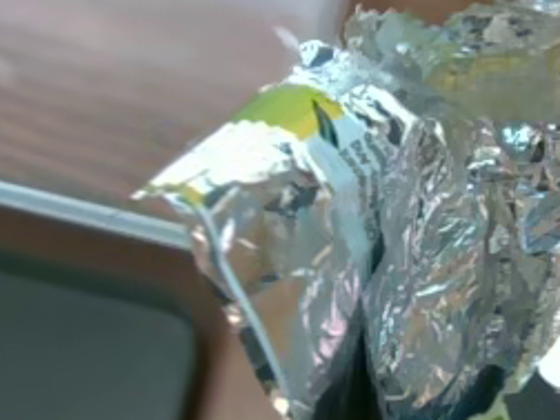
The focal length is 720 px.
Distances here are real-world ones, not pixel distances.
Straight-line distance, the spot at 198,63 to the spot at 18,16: nine centimetres.
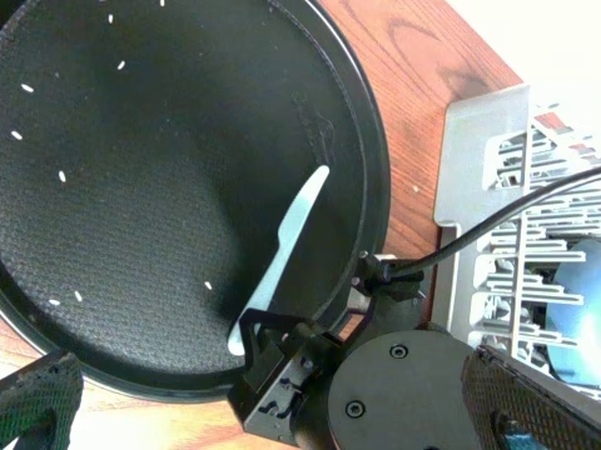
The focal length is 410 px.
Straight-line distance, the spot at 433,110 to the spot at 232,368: thirty-eight centimetres.
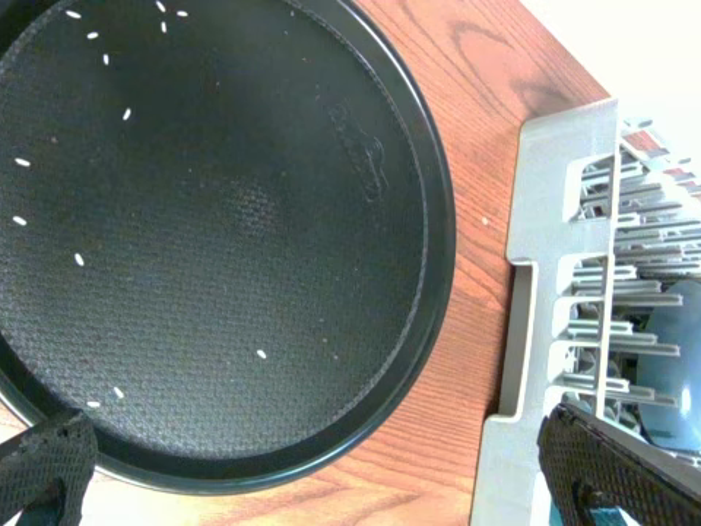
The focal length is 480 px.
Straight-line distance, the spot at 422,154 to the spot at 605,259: eighteen centimetres.
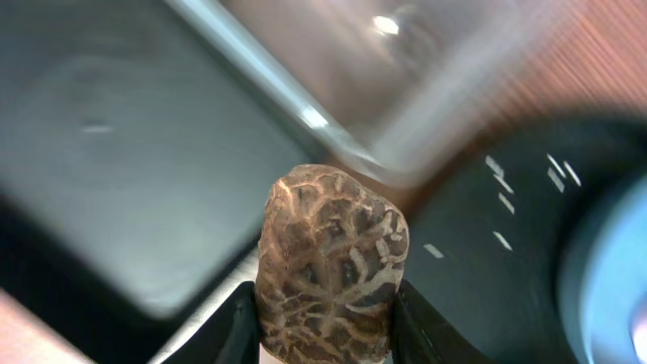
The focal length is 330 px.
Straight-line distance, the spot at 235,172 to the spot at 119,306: twelve centimetres.
